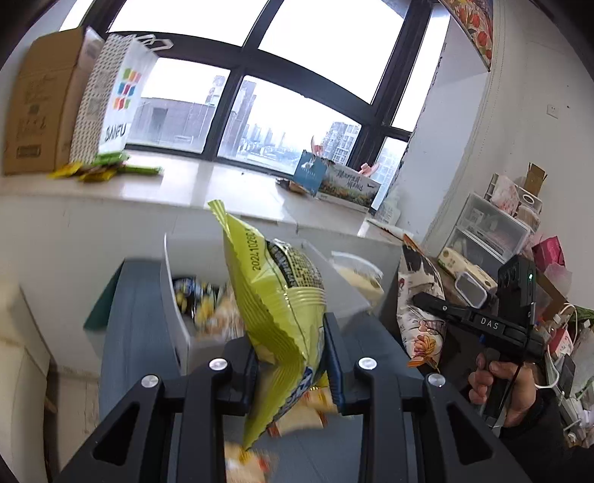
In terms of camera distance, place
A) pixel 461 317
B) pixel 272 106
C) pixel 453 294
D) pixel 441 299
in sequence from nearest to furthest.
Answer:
pixel 461 317 < pixel 441 299 < pixel 453 294 < pixel 272 106

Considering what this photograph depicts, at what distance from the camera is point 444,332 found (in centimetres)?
21.7

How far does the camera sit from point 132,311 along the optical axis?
0.30m

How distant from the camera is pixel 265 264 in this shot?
0.297 ft

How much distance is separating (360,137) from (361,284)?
917 mm

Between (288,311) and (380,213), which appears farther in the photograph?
(380,213)

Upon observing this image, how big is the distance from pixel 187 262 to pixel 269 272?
1.063 ft

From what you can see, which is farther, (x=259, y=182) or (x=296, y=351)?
(x=259, y=182)

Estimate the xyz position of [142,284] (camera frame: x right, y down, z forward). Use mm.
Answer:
(-291, 76, 363)

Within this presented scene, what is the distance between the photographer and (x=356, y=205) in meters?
1.00

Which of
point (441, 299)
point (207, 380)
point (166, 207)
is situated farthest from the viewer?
point (166, 207)

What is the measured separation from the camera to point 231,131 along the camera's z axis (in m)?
0.91

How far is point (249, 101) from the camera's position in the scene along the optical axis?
0.86 meters

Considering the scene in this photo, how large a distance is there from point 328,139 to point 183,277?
996 millimetres

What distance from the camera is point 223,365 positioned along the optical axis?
72 mm

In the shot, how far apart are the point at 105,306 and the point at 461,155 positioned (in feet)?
4.02

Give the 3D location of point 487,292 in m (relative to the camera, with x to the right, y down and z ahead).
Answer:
(0.589, 0.141, 0.528)

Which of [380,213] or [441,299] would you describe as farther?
[380,213]

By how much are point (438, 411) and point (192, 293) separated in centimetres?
35.4

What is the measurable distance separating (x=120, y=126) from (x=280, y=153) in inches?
28.25

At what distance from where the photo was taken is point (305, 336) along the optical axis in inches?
3.19

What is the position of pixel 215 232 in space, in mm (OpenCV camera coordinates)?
(-172, -20, 474)

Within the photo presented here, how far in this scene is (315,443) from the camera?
8.79 inches
